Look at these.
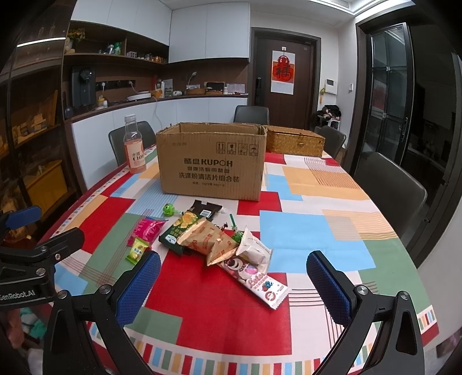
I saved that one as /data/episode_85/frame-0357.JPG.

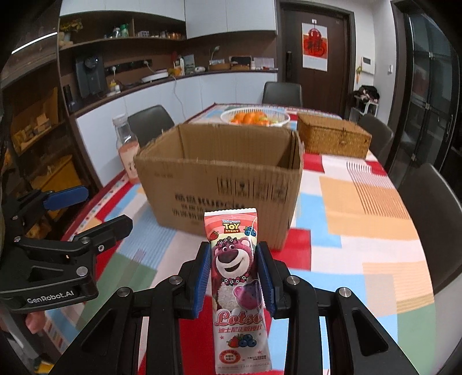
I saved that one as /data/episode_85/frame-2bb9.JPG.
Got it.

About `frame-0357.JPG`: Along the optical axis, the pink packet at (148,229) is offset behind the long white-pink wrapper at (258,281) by 0.053 m.
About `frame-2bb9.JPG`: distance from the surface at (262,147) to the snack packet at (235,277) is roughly 0.261 m
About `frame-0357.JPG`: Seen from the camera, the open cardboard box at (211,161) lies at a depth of 0.356 m.
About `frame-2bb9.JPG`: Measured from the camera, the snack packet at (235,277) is 0.100 m away.
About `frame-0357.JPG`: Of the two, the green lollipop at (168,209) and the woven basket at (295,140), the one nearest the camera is the green lollipop.
